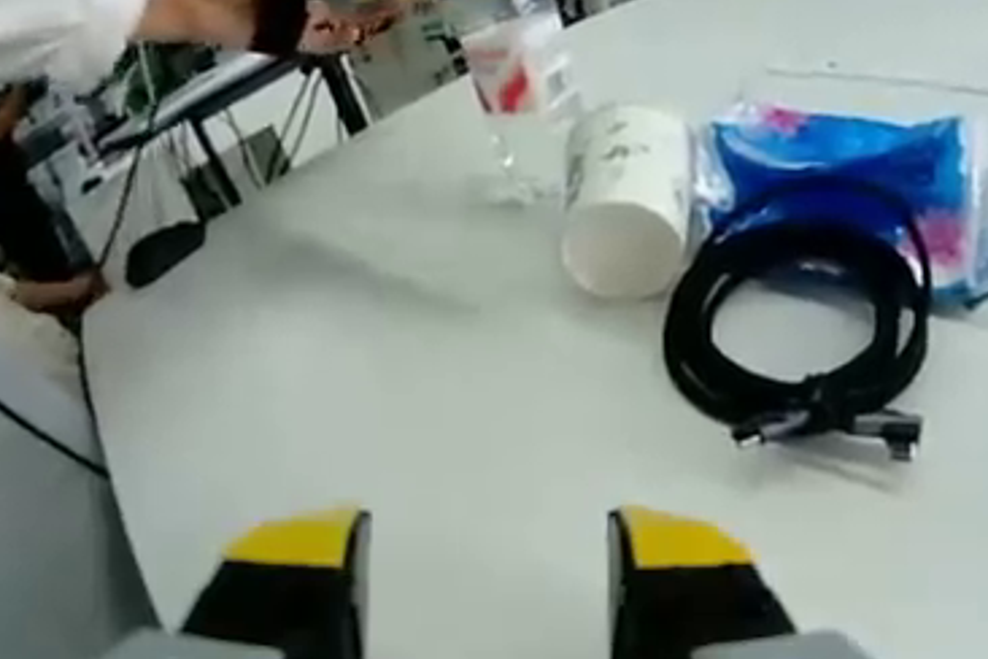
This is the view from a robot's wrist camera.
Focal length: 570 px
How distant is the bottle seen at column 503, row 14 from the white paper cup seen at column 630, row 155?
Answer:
118 millimetres
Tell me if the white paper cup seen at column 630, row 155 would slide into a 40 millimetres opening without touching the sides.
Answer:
no
